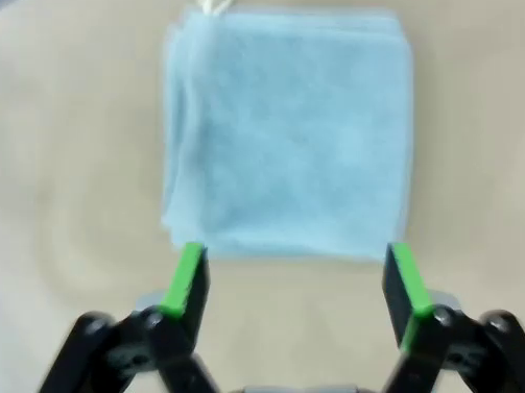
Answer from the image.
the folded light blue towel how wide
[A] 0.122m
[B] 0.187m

B

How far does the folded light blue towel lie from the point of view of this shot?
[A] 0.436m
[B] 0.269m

B

